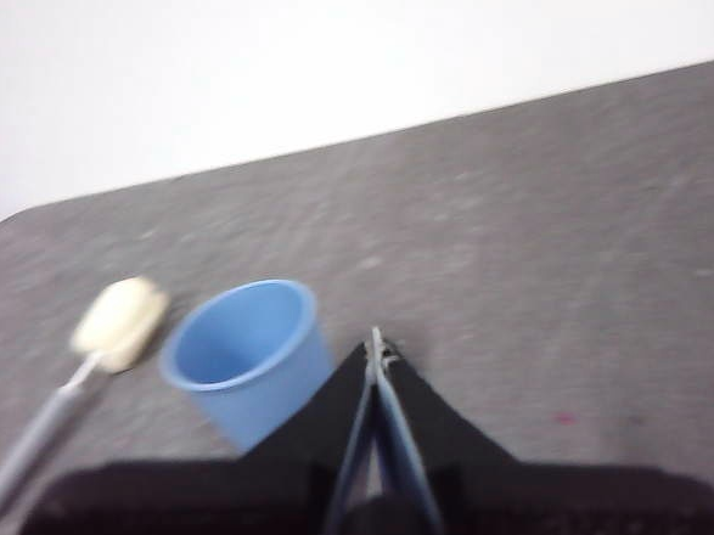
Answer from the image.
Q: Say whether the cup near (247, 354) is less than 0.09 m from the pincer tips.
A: No.
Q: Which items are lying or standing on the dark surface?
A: A blue cup and a pale-headed tool with a grey handle.
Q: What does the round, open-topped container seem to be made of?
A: It seems to be made of plastic.
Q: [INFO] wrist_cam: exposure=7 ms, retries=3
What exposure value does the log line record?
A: 7 ms
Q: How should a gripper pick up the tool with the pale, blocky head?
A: Grip it by its handle.
